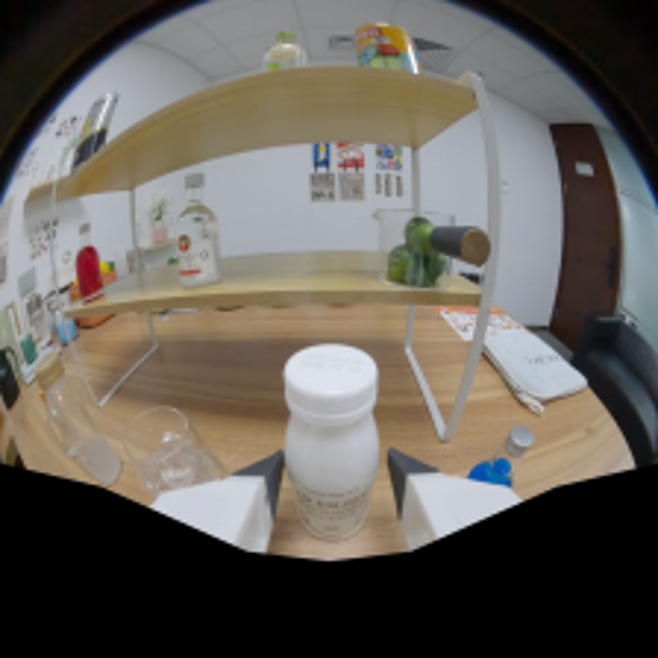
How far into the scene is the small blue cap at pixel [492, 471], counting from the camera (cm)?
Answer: 12.7
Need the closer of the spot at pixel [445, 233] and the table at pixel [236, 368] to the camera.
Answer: spot at pixel [445, 233]
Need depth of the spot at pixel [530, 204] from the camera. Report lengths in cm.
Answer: 160.6
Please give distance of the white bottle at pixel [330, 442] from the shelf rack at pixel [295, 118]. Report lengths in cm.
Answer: 27.5
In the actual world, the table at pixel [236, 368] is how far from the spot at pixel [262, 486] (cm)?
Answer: 31.0
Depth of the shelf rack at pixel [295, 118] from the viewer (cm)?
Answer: 18.8
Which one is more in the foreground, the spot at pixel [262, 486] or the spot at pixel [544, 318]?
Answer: spot at pixel [262, 486]
